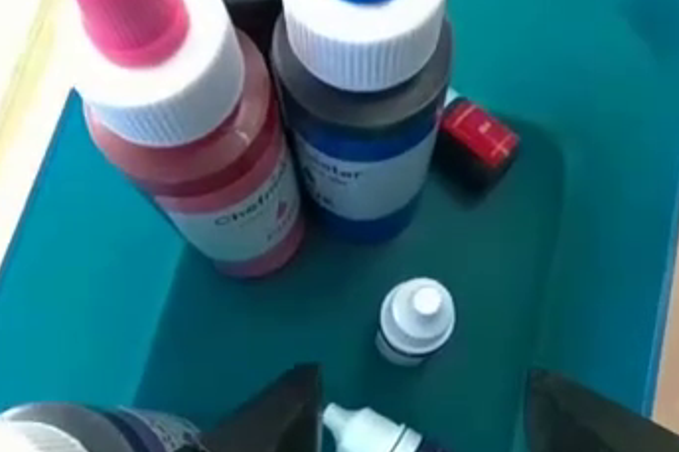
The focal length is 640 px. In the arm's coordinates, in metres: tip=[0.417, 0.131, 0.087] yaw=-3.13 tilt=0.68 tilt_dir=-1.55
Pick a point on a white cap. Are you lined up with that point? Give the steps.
White cap: at (362, 44)
Going straight down, the gripper lands at: (419, 436)
Error right in the picture ≈ -0.012 m
Error up in the picture ≈ 0.051 m
Picture right, in the arm's axes = (cos(yaw), sin(yaw)) = (cos(-3.13), sin(-3.13)) = (-1.000, -0.012)
Picture up, in the arm's axes = (-sin(yaw), cos(yaw)) = (0.012, -1.000)
Move = error right · picture right + error up · picture up = -0.012 · (-1.000, -0.012) + 0.051 · (0.012, -1.000) = (0.013, -0.051) m
Target = tip + move = (0.417, 0.131) + (0.013, -0.051) = (0.430, 0.080) m
Distance to move = √(0.013² + (-0.051)²) = 0.053 m
Lined up (within 0.02 m)? 0.053 ≥ 0.02, so no
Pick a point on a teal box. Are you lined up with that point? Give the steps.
Teal box: at (117, 324)
Going straight down, the gripper lands at: (419, 436)
Error right in the picture ≈ -0.083 m
Error up in the picture ≈ 0.030 m
Picture right, in the arm's axes = (cos(yaw), sin(yaw)) = (cos(-3.13), sin(-3.13)) = (-1.000, -0.012)
Picture up, in the arm's axes = (-sin(yaw), cos(yaw)) = (0.012, -1.000)
Move = error right · picture right + error up · picture up = -0.083 · (-1.000, -0.012) + 0.030 · (0.012, -1.000) = (0.083, -0.029) m
Target = tip + move = (0.417, 0.131) + (0.083, -0.029) = (0.500, 0.102) m
Distance to move = √(0.083² + (-0.029)²) = 0.088 m
Lined up (within 0.02 m)? 0.088 ≥ 0.02, so no
